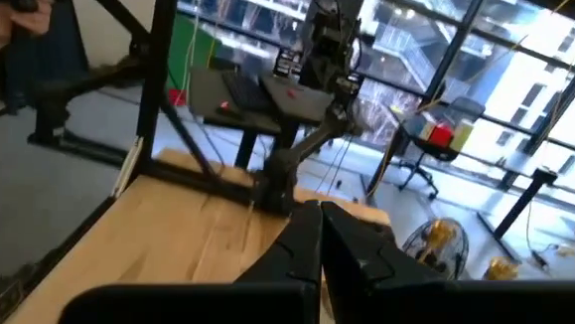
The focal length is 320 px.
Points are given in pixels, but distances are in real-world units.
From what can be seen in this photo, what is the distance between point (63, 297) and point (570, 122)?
5.157 meters

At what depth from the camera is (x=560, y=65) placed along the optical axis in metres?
3.584

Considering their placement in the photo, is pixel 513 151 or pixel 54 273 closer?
pixel 54 273

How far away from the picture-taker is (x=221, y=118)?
121.4cm

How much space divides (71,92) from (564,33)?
4.638m

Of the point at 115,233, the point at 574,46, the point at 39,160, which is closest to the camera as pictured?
the point at 115,233

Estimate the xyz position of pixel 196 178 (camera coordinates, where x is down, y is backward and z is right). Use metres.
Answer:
(0.045, -0.905, -0.255)

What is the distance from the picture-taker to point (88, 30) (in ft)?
10.283

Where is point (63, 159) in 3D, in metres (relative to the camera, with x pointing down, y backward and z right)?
(-0.017, -2.110, -1.466)

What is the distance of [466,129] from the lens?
2343 millimetres

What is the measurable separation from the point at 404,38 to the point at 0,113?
3.789m

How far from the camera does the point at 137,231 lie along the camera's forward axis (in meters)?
0.694

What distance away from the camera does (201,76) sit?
1545 millimetres

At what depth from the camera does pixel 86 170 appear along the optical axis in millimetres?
2098

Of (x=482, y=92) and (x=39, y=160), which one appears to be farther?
(x=482, y=92)

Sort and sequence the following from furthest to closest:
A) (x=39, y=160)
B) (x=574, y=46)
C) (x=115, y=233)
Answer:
(x=574, y=46), (x=39, y=160), (x=115, y=233)

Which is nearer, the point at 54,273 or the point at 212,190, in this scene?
the point at 54,273

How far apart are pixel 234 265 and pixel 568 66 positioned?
4.620m

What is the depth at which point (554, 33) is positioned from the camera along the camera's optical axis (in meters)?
3.445

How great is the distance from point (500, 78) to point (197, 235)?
13.751 feet

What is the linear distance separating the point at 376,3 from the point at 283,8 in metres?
1.036

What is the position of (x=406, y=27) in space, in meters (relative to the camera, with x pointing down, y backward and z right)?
(-1.509, -3.531, 1.336)

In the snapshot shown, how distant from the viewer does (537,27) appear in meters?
3.437
